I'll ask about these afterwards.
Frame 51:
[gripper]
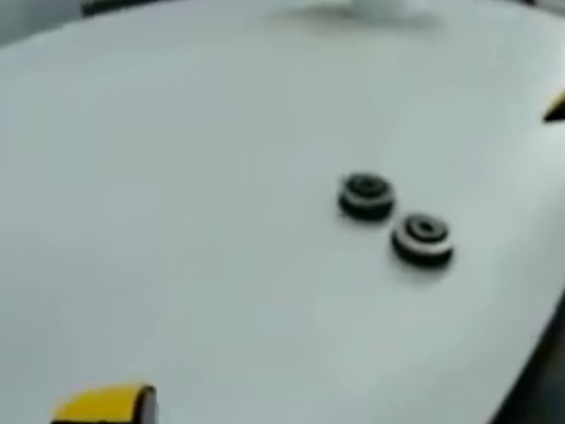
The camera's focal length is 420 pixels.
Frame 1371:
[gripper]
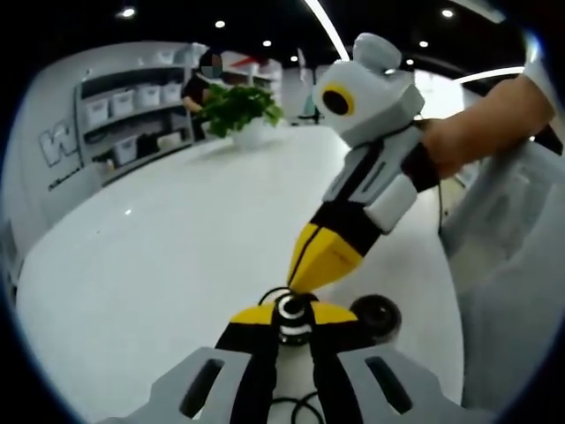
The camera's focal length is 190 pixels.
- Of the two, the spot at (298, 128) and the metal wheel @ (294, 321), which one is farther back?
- The spot at (298, 128)
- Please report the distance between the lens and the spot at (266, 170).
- Approximately 453 mm
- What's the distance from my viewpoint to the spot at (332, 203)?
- Approximately 137 mm
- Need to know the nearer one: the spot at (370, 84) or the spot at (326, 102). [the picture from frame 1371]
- The spot at (370, 84)
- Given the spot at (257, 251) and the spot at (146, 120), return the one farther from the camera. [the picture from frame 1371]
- The spot at (146, 120)
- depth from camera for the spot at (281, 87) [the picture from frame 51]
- Approximately 513 mm
